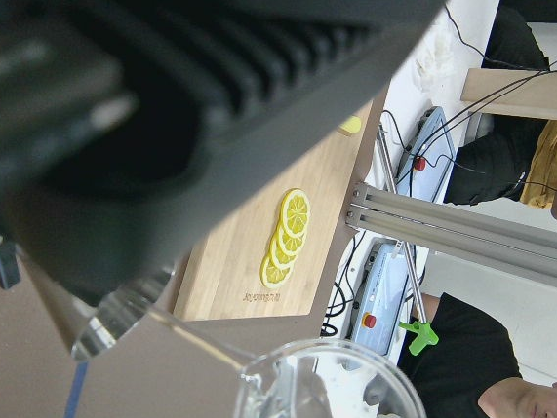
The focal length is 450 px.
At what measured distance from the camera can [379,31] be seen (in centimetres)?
7.1

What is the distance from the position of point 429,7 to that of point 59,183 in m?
0.065

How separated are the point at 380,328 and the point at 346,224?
0.513 meters

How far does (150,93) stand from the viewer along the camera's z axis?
0.204 ft

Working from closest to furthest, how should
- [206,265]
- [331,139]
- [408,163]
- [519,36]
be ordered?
[206,265], [331,139], [408,163], [519,36]

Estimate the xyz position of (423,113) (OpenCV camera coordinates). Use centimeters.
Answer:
(34.5, -22.7, 106.2)

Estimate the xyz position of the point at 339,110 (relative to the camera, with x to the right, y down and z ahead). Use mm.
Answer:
(11, -18, 81)

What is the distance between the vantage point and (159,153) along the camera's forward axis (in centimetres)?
6.2

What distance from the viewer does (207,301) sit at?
475 millimetres

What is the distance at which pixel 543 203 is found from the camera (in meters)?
1.554

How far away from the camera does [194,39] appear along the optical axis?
0.063 meters

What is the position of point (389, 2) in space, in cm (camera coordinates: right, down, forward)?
(1.7, -3.1, 6.7)

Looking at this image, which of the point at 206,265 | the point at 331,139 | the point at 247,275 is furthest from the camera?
the point at 331,139

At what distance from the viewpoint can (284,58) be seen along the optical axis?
0.063 metres

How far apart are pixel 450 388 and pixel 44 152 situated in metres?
1.523

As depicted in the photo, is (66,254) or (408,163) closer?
(66,254)

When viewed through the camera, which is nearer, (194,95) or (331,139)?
(194,95)

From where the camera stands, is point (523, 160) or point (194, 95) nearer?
point (194, 95)

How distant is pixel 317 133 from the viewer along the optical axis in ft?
0.265

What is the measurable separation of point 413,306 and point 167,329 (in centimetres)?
96.3

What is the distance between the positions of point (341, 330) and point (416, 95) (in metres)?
0.553

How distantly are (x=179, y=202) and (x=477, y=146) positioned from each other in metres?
1.538

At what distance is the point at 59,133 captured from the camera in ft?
0.200
